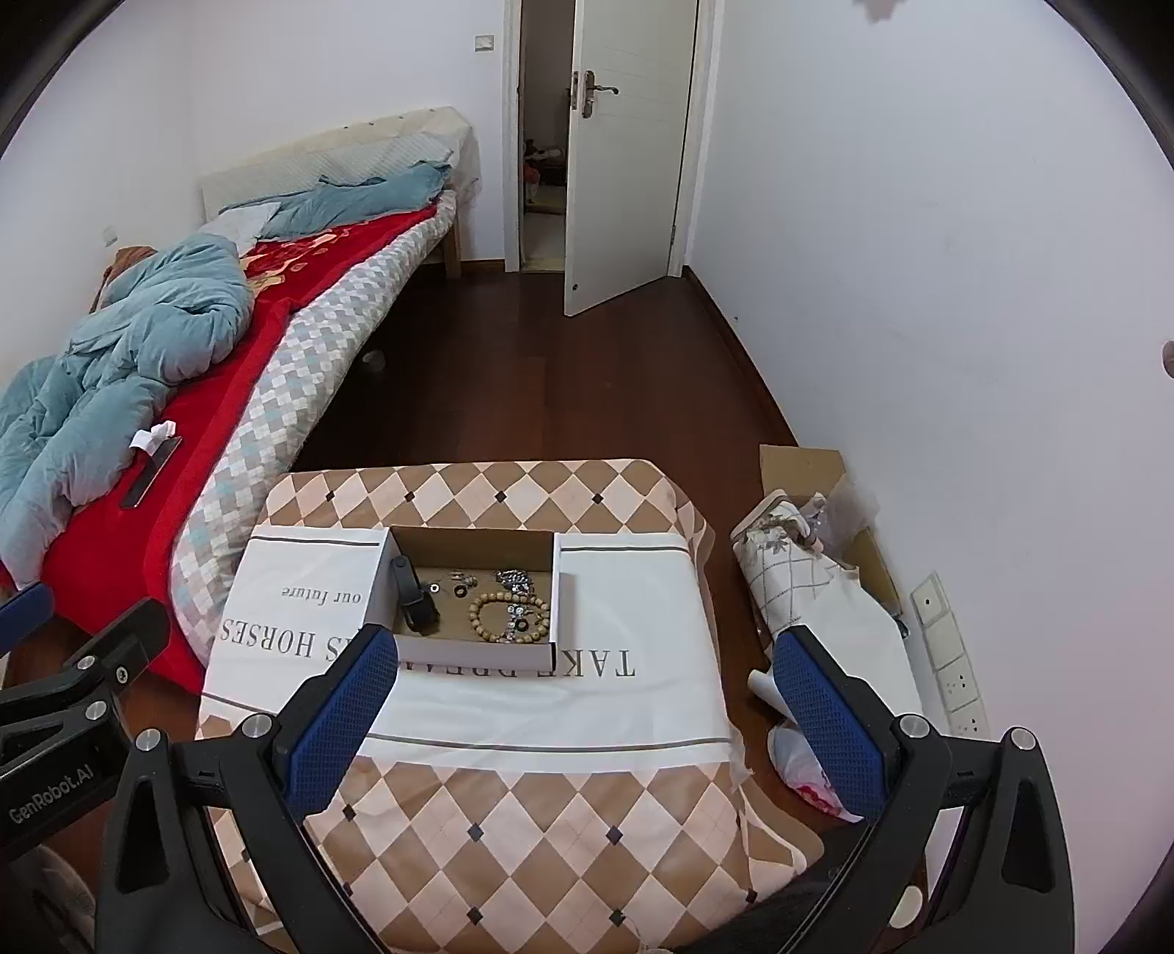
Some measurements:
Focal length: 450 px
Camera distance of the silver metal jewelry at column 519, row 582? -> Approx. 478 mm
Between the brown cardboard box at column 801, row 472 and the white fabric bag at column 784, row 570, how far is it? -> Approx. 268 mm
